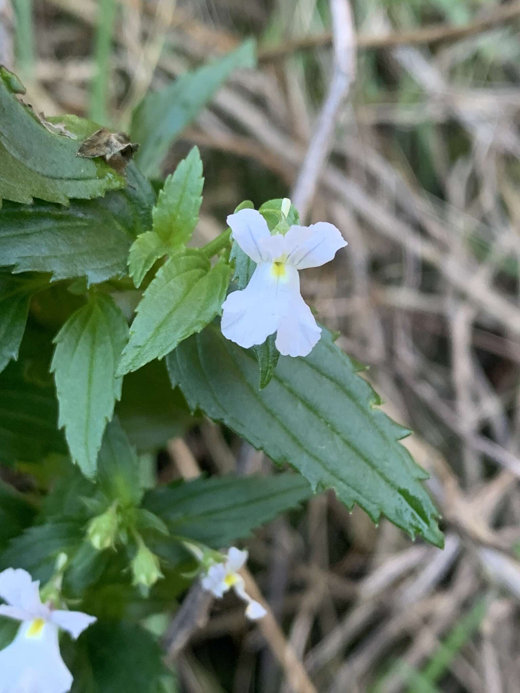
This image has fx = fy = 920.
longest dimension the two-lipped white flower at (277, 283)
Report lengths in millimetres.
20 mm

Do you know how wide the dark green lance-shaped leaf at (310, 423) is, in millimetres?
19 mm

Next: overall length of the dark green lance-shaped leaf at (310, 423). Report lengths in millimetres.
46 mm

